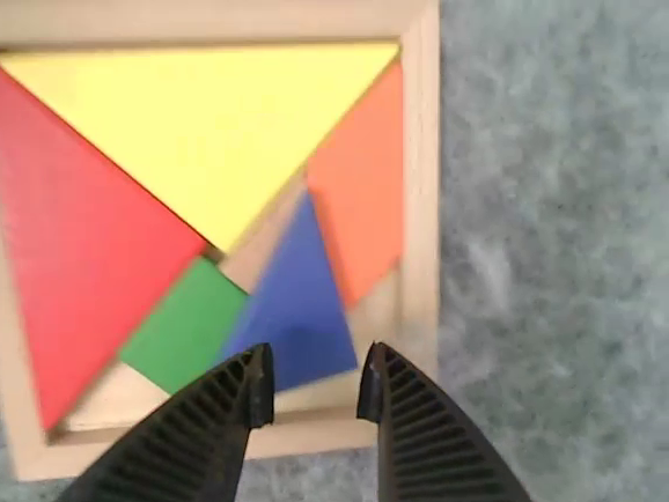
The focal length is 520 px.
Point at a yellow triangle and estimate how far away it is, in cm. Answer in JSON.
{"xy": [207, 128], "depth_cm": 13.7}
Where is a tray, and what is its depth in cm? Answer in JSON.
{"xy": [425, 208], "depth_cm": 14.8}
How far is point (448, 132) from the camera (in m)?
0.150
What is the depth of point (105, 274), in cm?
14.0
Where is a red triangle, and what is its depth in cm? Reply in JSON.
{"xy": [57, 243], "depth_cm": 13.7}
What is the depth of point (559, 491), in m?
0.180
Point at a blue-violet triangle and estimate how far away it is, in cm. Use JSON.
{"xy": [293, 314], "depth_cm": 14.7}
